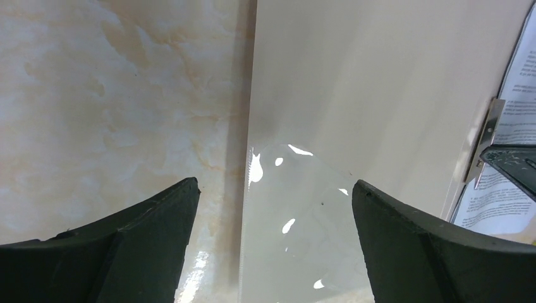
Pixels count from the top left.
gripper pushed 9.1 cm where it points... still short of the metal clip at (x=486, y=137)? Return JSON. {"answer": true}
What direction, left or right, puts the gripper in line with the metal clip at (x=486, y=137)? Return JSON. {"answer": "right"}
